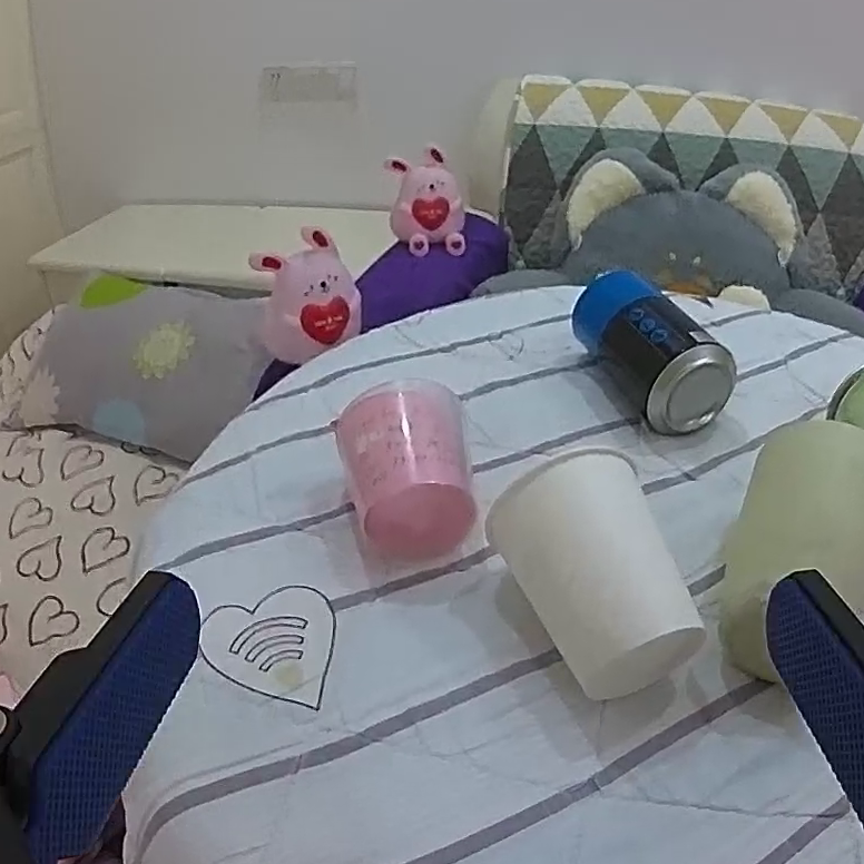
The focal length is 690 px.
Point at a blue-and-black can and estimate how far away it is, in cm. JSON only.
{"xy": [653, 350], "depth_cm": 39.2}
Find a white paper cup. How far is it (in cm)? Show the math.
Pixel: (595, 571)
Edge pixels: (531, 606), (664, 539)
Apparent size = √((664 - 531)² + (606 - 539)²) = 149 px
Actual size ≈ 5.9 cm
Distance = focal length × actual size / apparent size = 690 × 5.9 / 149 = 27.3 cm
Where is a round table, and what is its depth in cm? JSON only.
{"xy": [493, 846], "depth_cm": 20.0}
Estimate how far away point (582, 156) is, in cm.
109.7
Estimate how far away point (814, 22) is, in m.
1.019
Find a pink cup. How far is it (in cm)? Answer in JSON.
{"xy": [409, 469], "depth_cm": 30.6}
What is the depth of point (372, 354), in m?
0.488
